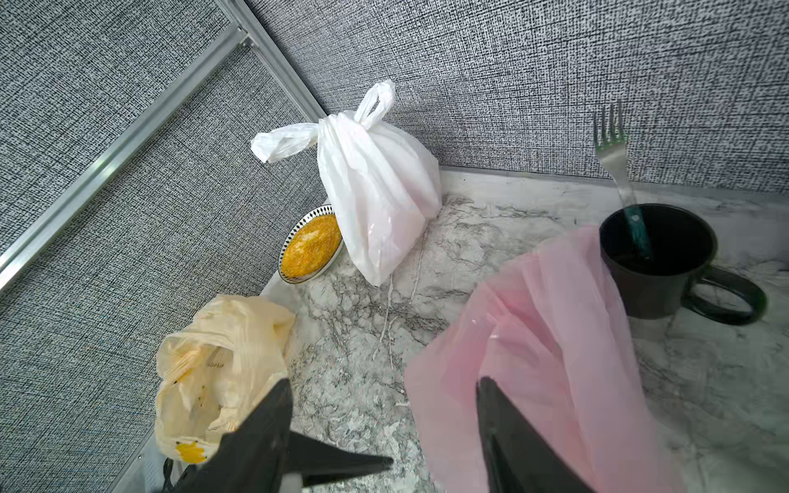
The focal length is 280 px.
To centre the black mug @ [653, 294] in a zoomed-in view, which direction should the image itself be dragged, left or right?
Left
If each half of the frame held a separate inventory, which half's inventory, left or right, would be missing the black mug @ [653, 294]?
Left
